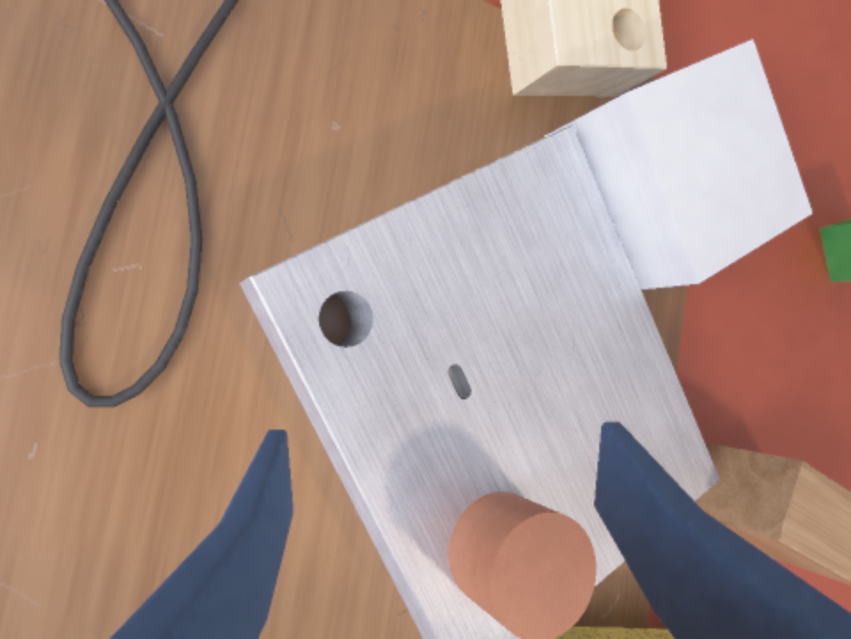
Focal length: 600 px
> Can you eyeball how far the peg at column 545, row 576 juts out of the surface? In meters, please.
0.023 metres
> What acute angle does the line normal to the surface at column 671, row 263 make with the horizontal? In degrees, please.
0°
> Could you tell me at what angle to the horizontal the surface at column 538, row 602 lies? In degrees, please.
0°
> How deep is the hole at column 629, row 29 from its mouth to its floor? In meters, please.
0.010 metres
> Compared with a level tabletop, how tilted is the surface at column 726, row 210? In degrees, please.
0°
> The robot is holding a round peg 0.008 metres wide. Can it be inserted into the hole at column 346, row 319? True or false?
true
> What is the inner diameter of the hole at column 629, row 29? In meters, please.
0.014 metres
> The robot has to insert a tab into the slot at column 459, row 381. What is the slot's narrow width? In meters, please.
0.005 metres
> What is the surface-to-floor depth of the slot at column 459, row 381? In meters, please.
0.005 metres
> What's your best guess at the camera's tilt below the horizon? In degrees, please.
65°
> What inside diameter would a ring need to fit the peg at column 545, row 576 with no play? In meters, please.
0.032 metres
